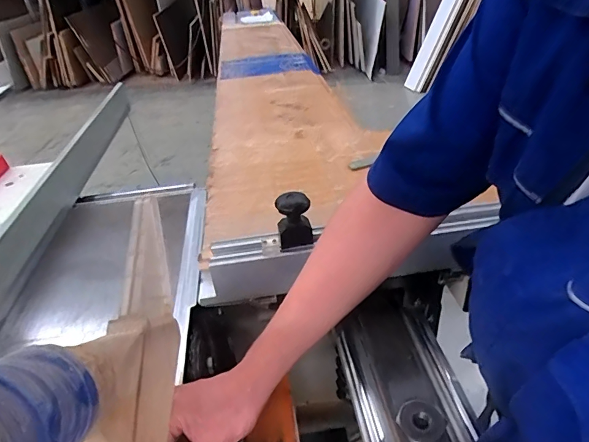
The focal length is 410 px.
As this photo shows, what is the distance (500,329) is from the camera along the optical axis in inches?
9.15

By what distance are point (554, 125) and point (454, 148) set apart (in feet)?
0.330

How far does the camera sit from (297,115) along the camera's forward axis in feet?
3.862

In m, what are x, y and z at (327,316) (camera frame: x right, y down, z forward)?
(0.033, 0.094, 0.402)

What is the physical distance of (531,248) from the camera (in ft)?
0.736

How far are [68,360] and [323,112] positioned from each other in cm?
108.9

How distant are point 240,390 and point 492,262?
26.5cm

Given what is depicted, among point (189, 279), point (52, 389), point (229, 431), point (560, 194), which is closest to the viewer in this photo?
point (52, 389)

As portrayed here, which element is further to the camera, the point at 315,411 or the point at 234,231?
the point at 315,411

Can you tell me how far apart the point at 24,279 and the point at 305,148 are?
0.637 meters

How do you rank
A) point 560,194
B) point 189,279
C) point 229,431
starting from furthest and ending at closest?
1. point 189,279
2. point 229,431
3. point 560,194

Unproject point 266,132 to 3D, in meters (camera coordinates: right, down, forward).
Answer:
(-0.074, -0.234, 1.083)

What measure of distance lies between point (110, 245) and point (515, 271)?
2.293 feet

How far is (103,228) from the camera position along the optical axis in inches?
31.43

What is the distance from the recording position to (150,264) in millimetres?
393

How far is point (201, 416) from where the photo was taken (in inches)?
14.57

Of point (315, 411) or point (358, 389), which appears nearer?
point (358, 389)

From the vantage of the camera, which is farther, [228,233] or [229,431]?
[228,233]

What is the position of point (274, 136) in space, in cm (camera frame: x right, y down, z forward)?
(-5.2, -21.9, 106.1)

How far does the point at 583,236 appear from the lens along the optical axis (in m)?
0.206

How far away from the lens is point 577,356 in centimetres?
19.3

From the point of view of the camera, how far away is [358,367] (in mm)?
589

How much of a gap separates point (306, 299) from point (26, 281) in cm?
50.6
